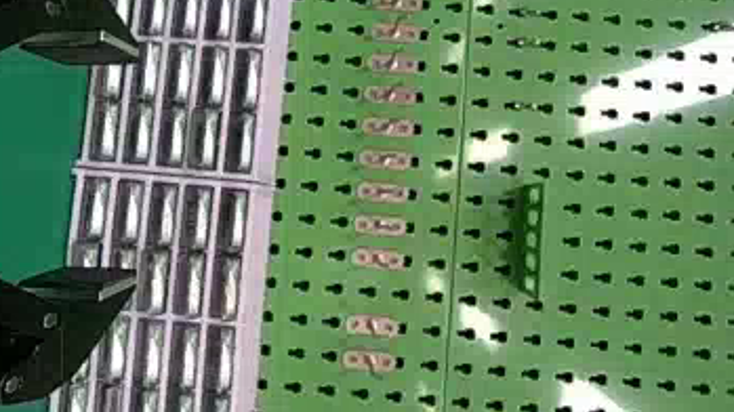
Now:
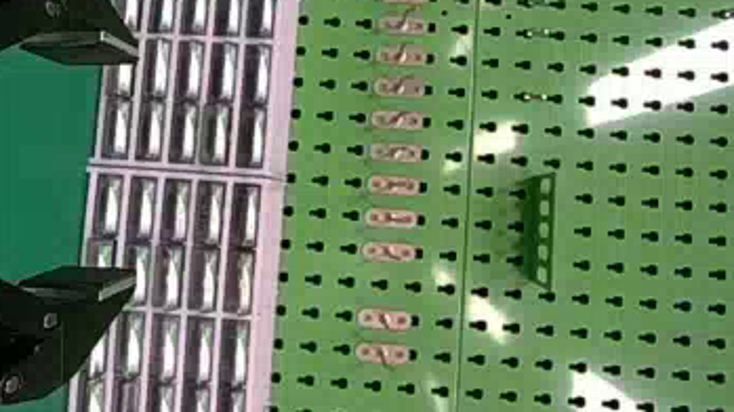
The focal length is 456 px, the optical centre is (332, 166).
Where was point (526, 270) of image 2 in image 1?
[514, 279]
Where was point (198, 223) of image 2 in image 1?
[185, 228]
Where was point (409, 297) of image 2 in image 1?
[397, 305]
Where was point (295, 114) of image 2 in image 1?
[286, 119]
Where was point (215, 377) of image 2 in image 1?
[199, 383]
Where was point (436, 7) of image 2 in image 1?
[428, 15]
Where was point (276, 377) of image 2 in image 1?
[263, 383]
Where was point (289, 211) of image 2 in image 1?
[277, 216]
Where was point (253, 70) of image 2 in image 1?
[243, 74]
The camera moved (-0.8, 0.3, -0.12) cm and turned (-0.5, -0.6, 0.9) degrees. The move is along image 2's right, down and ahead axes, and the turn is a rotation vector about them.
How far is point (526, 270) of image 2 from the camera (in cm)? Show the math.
Match in image 1: (514, 279)
Lens distortion: small
Corrected for the turn = (514, 279) rotated by (0.5, 0.6, -0.9) degrees = (521, 272)
Shift in x = 521 - 526 = -5 px, too small to triangulate
Depth: about 66.6 cm
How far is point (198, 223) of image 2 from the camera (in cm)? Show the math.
Match in image 1: (185, 228)
Lens distortion: small
Corrected for the turn = (185, 228) rotated by (0.5, 0.6, -0.9) degrees = (191, 226)
Shift in x = 191 - 198 = -7 px, too small to triangulate
Depth: about 53.8 cm
